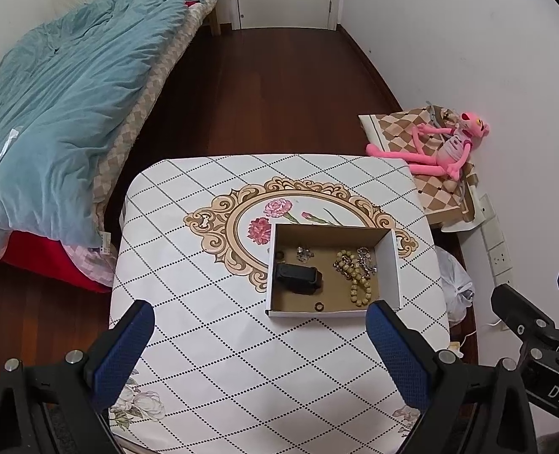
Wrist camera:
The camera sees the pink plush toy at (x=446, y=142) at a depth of 729 millimetres.
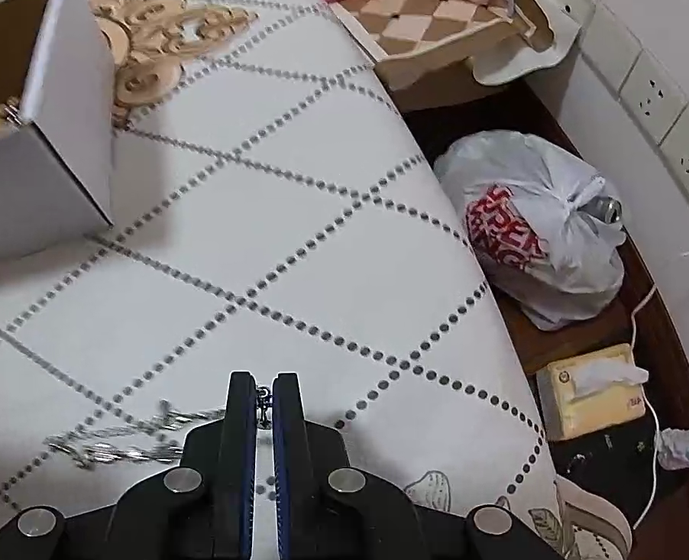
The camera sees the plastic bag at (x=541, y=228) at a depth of 479 millimetres.
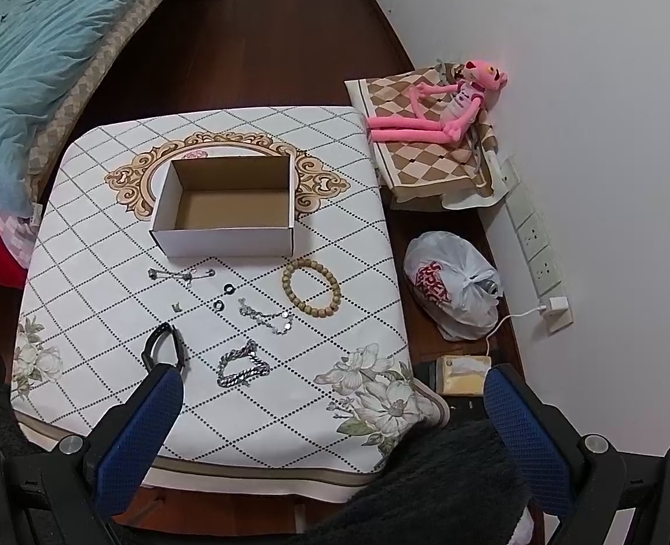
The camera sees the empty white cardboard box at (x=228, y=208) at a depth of 503 millimetres.
